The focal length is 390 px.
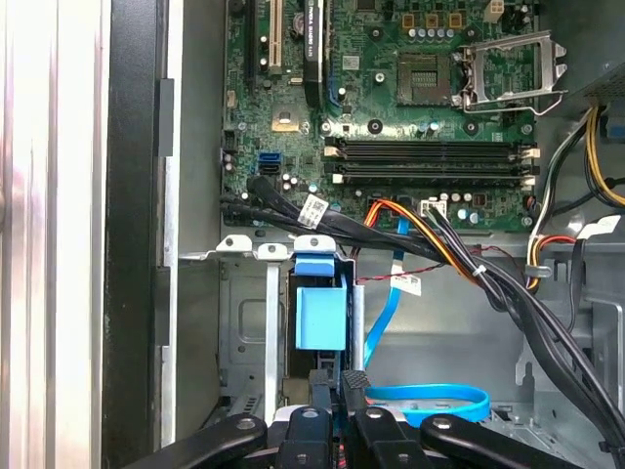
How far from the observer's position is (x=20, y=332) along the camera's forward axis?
0.33 meters

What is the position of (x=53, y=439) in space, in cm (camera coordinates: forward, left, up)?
(32.7, 21.9, -17.1)

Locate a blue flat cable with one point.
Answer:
[430,392]

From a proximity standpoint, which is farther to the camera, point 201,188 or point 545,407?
point 545,407

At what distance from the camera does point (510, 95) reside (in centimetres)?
28.6

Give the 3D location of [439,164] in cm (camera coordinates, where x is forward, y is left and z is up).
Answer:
(29.8, -10.0, 5.7)

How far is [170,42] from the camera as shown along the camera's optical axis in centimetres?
15.6

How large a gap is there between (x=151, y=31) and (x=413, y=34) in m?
0.22

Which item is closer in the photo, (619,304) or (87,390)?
(619,304)

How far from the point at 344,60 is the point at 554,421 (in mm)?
314

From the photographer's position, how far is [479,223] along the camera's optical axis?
0.985ft

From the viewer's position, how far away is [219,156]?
295 mm

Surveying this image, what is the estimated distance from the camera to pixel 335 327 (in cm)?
16.3

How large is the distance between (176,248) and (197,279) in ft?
0.35

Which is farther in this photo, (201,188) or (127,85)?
(201,188)

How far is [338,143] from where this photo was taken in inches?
11.43

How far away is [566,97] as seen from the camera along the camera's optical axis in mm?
275

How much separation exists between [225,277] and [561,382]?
0.24m
